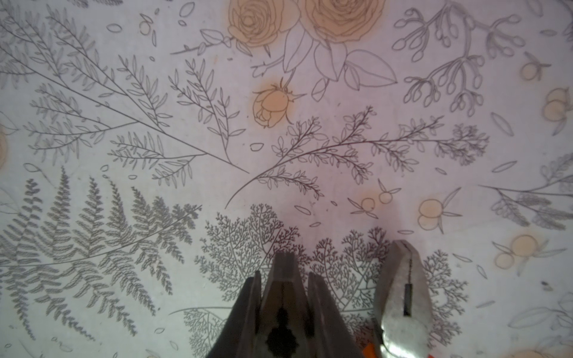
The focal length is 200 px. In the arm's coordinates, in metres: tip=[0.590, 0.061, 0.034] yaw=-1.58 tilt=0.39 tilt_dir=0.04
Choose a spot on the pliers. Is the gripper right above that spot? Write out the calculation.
Pliers: pixel (269, 318)
Spot straight below the gripper: (283, 290)
Offset right in the picture: about -0.005 m
Offset up in the picture: about 0.001 m
Picture right, in the arm's axes = (cos(yaw), sin(yaw)) = (cos(-1.58), sin(-1.58)) = (-0.009, -1.000)
Picture up, in the arm's axes = (-sin(yaw), cos(yaw)) = (1.000, -0.009)
Move = offset right * picture right + offset up * picture up = -0.005 * (-0.009, -1.000) + 0.001 * (1.000, -0.009) = (0.001, 0.005) m
New position = tip + move = (0.590, 0.061) + (0.001, 0.005) = (0.591, 0.066) m
Length of the move = sqrt(0.001^2 + 0.005^2) = 0.005 m
Lined up (within 0.02 m)? 0.005 < 0.02, so yes
